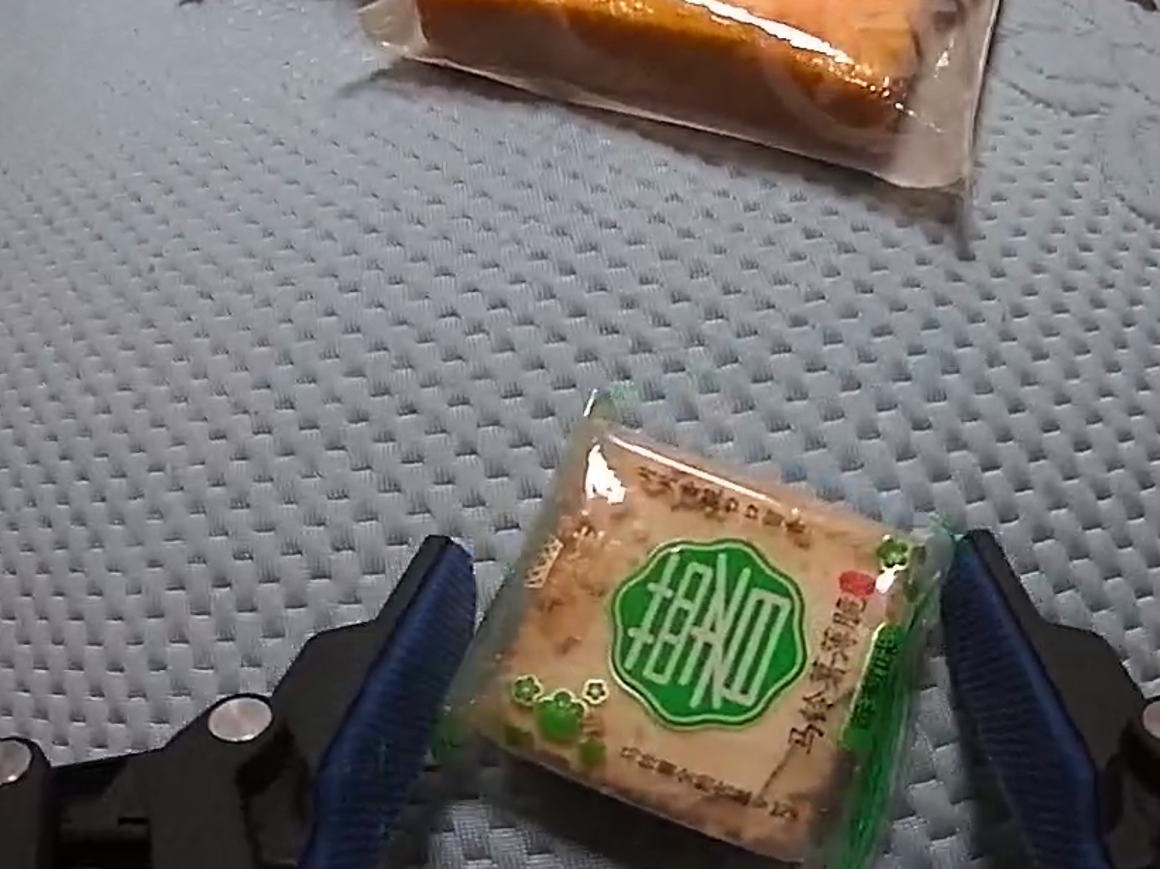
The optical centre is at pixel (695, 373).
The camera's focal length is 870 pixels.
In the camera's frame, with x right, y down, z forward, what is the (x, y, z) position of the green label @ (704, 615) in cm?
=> 0.1, 3.2, 9.8
